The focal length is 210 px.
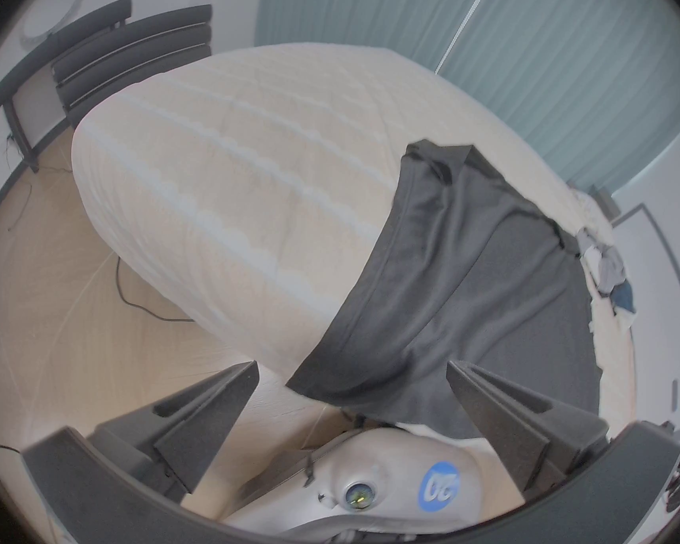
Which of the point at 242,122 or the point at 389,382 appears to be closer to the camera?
the point at 389,382

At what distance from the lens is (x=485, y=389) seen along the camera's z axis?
5.8 cm

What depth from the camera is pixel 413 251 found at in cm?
17.3

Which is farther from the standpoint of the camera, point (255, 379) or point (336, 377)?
point (336, 377)

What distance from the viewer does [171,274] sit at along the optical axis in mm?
155

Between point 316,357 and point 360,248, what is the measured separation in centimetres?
9.0

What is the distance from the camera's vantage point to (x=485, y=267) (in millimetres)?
195

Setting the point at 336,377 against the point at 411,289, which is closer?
the point at 336,377

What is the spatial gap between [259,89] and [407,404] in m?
0.419

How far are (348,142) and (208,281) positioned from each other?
0.210 meters

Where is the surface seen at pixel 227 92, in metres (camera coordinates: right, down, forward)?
(-0.164, -0.252, 0.209)

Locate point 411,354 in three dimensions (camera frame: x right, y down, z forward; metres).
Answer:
(0.053, 0.062, 0.140)

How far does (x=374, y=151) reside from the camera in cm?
22.3

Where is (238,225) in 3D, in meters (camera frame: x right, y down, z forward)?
(-0.077, -0.034, 0.144)

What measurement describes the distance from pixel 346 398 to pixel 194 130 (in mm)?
301

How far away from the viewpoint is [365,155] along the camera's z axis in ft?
0.709

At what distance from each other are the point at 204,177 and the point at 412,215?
19.7 cm

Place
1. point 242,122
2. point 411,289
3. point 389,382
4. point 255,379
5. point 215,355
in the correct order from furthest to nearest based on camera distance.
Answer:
point 215,355 > point 242,122 > point 411,289 > point 389,382 > point 255,379

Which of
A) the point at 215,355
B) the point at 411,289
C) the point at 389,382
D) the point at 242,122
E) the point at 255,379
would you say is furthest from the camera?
the point at 215,355

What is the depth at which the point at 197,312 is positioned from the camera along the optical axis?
212 millimetres

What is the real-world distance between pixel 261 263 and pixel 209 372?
0.473 metres

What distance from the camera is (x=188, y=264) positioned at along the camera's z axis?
14.1cm

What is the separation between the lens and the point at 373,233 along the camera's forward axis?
6.85 inches
